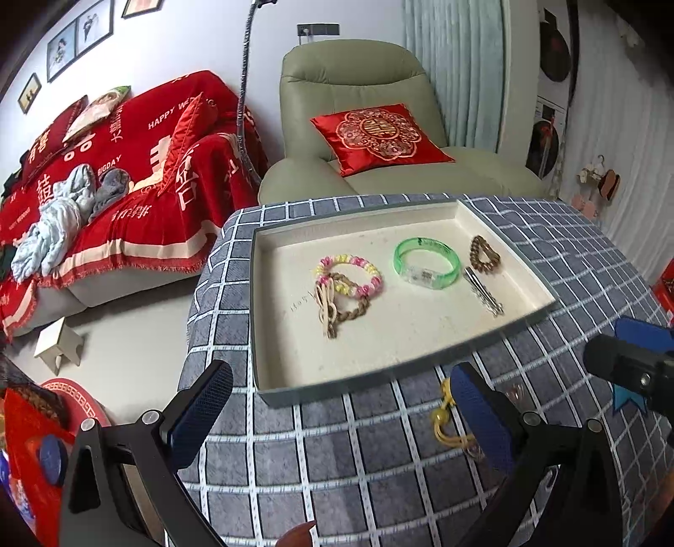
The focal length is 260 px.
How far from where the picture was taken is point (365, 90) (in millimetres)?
916

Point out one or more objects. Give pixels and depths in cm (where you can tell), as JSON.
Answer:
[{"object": "silver clip", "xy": [485, 293], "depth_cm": 23.8}, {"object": "yellow cord bracelet", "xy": [447, 425]}, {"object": "green armchair", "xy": [358, 126], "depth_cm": 79.8}, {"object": "red-covered sofa", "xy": [104, 165]}, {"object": "brown coil tie", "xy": [485, 255]}, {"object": "green bangle", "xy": [426, 263]}]

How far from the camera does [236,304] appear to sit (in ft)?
0.839

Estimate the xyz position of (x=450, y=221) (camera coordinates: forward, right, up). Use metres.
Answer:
(0.350, 0.162, 0.097)

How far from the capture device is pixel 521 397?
164 mm

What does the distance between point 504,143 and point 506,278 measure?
3.742 feet

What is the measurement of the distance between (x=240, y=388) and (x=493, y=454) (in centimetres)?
18.8

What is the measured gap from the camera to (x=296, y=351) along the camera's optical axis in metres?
0.213

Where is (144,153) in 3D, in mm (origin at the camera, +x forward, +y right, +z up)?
(923, -1014, 698)

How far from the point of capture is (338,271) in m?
0.279

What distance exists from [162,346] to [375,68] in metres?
1.527

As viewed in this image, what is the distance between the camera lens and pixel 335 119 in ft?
2.759

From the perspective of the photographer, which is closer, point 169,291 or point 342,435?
point 342,435

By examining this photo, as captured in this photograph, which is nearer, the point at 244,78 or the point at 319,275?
the point at 319,275

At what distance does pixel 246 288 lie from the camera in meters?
0.272

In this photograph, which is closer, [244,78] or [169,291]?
[244,78]

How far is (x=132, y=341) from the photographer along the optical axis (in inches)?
33.93

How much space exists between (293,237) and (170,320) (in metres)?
0.930
